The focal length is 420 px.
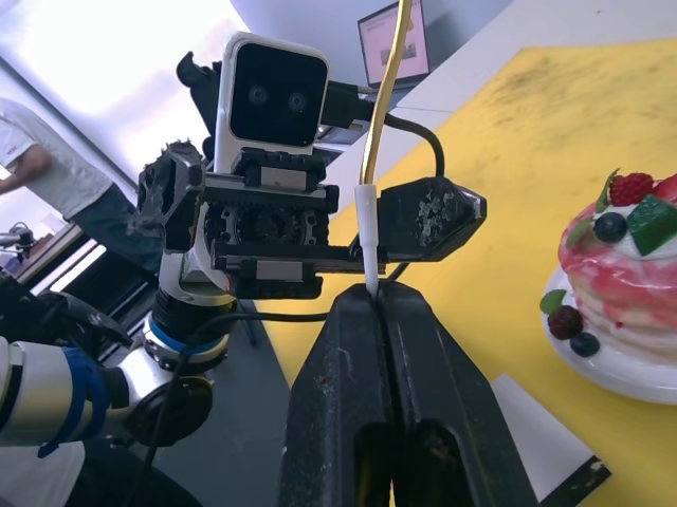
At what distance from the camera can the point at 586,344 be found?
0.740ft

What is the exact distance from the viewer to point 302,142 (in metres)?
0.20

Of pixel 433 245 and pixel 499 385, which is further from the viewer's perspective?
pixel 499 385

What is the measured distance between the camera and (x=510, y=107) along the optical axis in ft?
1.59

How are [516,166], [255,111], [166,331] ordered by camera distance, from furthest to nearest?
1. [516,166]
2. [166,331]
3. [255,111]

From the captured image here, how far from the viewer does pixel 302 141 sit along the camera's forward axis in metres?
0.20

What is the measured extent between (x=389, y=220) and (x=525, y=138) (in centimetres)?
34.1

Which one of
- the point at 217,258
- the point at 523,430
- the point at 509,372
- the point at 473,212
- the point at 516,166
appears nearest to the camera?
the point at 473,212

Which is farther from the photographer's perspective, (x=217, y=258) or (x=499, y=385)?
(x=499, y=385)

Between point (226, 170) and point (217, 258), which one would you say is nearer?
point (217, 258)

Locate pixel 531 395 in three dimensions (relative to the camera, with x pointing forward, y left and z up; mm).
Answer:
(239, -113, -83)

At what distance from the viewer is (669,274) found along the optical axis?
0.581ft

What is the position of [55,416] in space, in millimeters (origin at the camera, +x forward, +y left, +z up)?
(267, 181, -106)

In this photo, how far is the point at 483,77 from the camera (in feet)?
2.09

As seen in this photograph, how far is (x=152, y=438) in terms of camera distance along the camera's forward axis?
0.998 feet

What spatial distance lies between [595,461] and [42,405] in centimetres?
31.5

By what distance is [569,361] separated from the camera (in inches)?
9.08

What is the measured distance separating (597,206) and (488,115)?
325 mm

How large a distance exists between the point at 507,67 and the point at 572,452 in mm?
520

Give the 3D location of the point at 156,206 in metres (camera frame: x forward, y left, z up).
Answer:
(0.165, 0.072, 0.018)

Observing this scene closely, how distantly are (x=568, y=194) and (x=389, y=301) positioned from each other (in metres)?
0.32

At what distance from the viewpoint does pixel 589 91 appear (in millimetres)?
418
